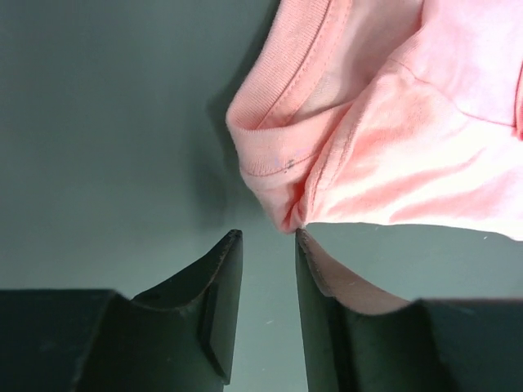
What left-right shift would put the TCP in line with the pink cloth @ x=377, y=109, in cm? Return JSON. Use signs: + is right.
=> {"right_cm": 4.7}
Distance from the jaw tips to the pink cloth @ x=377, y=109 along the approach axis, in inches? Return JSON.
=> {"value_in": 1.4}
